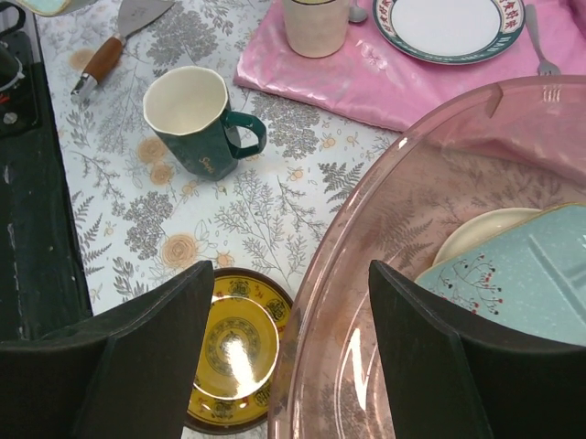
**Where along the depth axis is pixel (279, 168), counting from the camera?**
0.435 metres.

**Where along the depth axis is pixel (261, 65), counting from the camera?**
0.477 metres.

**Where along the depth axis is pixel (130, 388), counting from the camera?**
0.076 metres.

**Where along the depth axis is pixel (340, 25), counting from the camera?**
0.456 metres.

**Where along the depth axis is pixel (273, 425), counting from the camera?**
0.194 metres.

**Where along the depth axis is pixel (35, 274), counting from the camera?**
0.405 metres.

